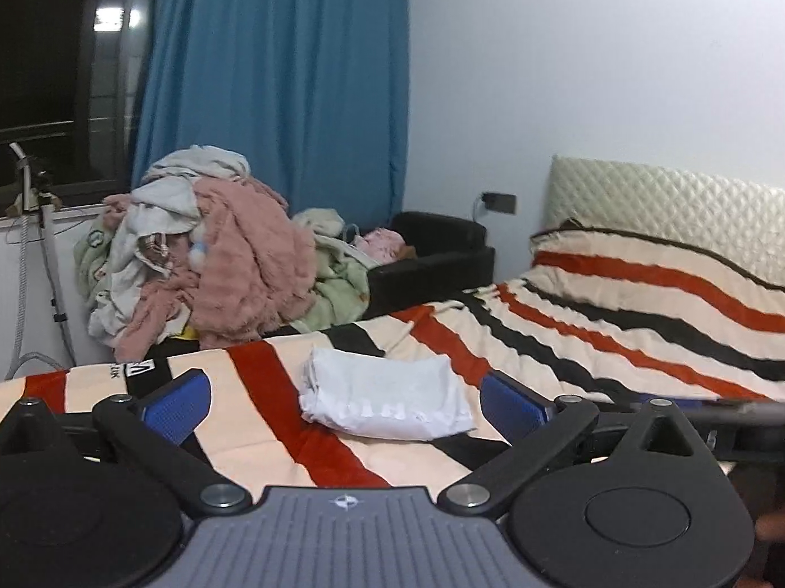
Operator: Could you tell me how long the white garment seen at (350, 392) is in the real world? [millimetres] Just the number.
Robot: 279
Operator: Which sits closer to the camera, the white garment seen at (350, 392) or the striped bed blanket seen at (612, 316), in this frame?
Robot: white garment
